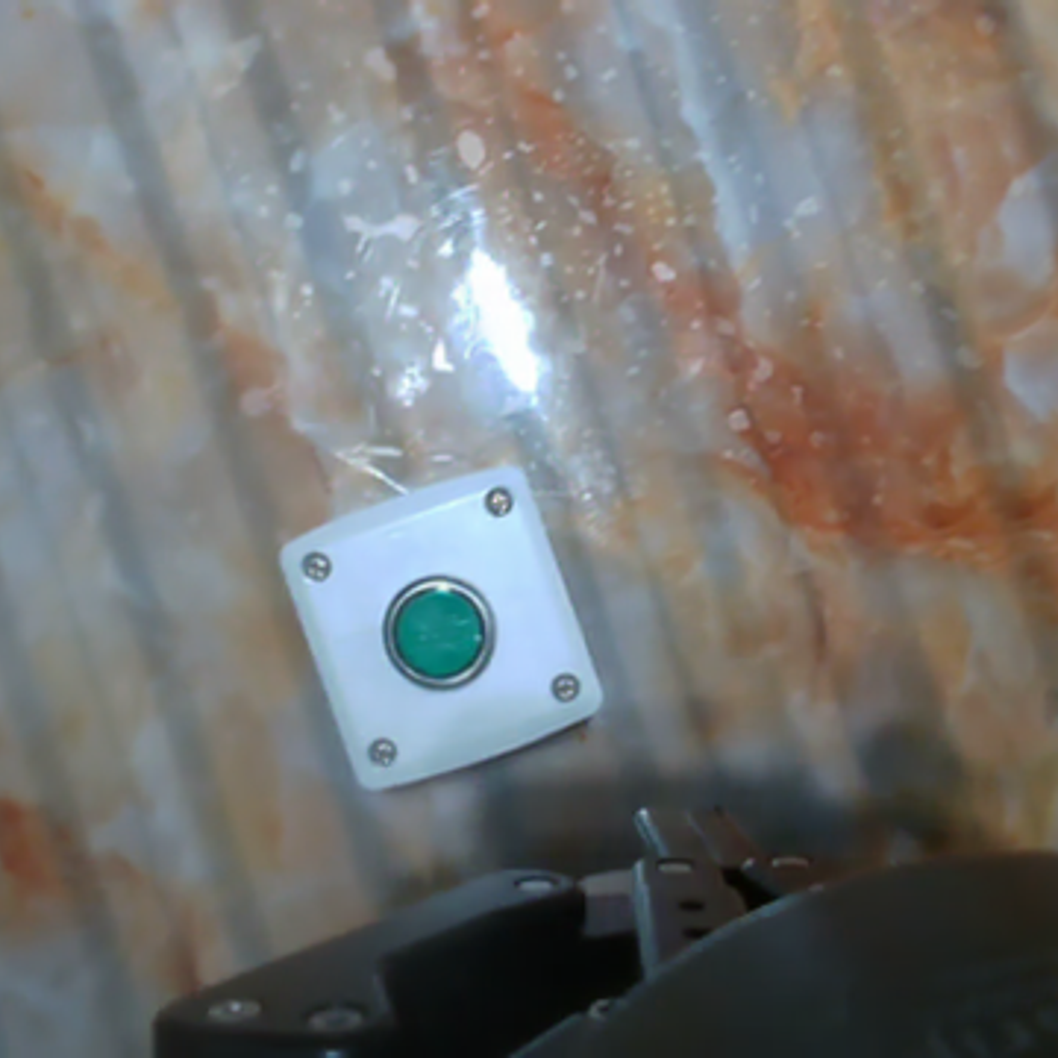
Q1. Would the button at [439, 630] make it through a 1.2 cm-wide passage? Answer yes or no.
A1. no

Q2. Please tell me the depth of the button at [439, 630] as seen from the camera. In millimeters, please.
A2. It's roughly 343 mm from the lens.

